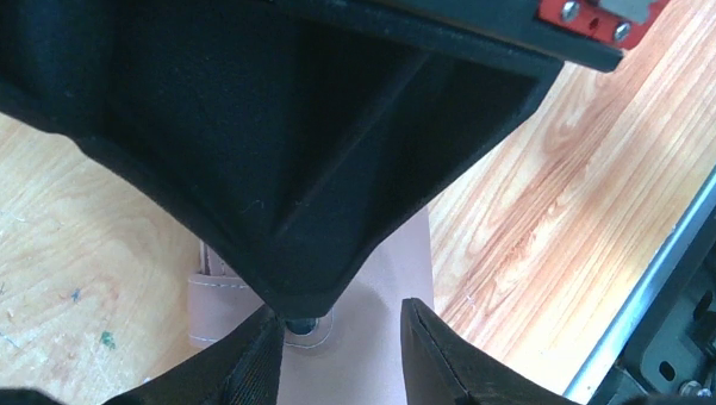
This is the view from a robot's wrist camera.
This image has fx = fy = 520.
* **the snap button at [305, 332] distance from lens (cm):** 17.1
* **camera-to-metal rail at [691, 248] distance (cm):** 23.9
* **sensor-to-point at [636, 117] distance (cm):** 23.0
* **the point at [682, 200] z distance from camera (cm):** 23.9
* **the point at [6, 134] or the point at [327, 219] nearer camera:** point at [327, 219]
